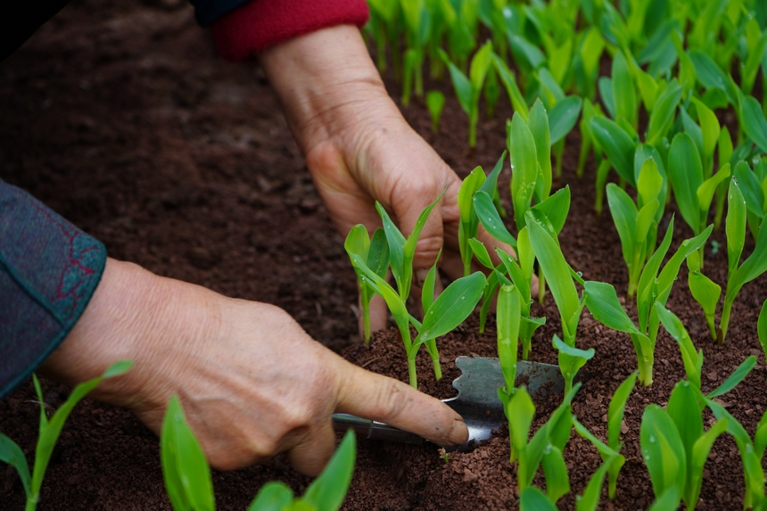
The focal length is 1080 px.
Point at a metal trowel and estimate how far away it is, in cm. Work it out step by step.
Location: (470, 399)
Edges: (338, 430), (559, 373)
Span in pixels = sqrt((559 - 338)^2 + (430 - 373)^2) = 228 px
Real span: about 12.2 cm
Depth = focal length * real span / span in pixels = 1080 * 12.2 / 228 = 57.8 cm
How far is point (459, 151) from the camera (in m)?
0.842
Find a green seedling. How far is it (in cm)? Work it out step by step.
Location: (645, 300)
Edges: (639, 380), (709, 226)
Span in pixels = sqrt((709 - 639)^2 + (380 - 226)^2) = 169 px
Real span: about 8.5 cm
Depth = focal length * real span / span in pixels = 1080 * 8.5 / 169 = 54.3 cm
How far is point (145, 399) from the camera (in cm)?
51.4
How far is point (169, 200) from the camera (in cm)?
86.6
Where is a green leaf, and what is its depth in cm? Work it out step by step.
Location: (554, 268)
Edges: (531, 211), (573, 334)
Span in pixels = sqrt((573 - 531)^2 + (334 - 211)^2) = 130 px
Real span: about 6.4 cm
Depth = focal length * real span / span in pixels = 1080 * 6.4 / 130 = 53.2 cm
